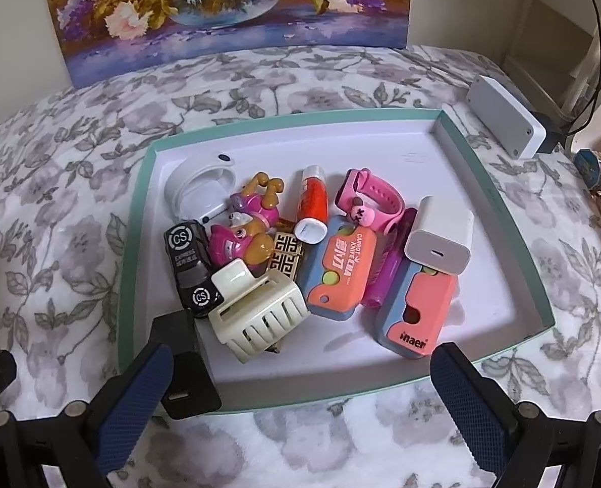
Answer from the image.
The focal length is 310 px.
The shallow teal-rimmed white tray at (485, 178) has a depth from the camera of 23 centimetres.
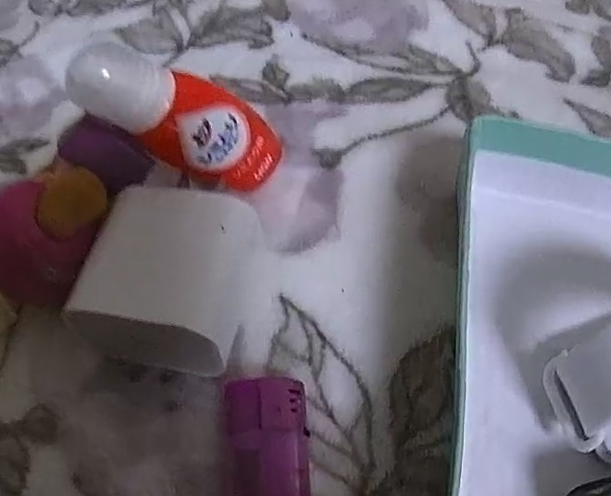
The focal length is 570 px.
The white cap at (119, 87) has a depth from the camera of 13 centimetres.
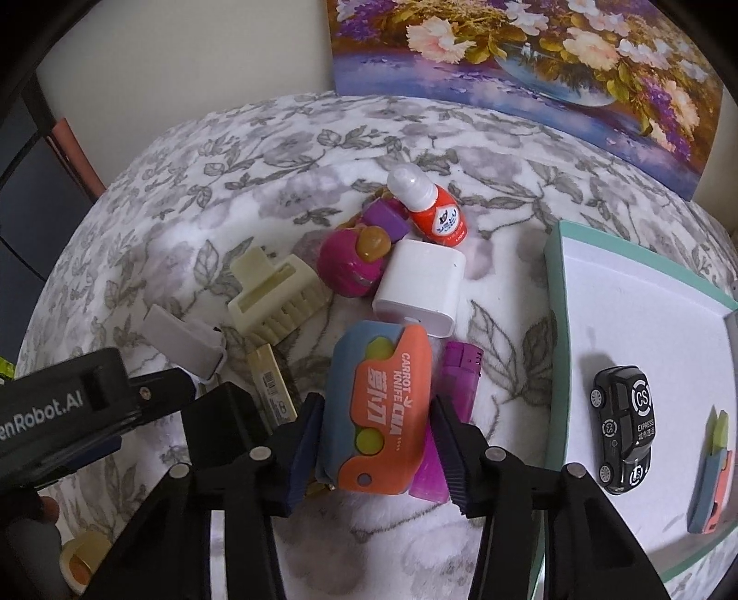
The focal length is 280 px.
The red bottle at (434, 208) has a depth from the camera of 14 centimetres.
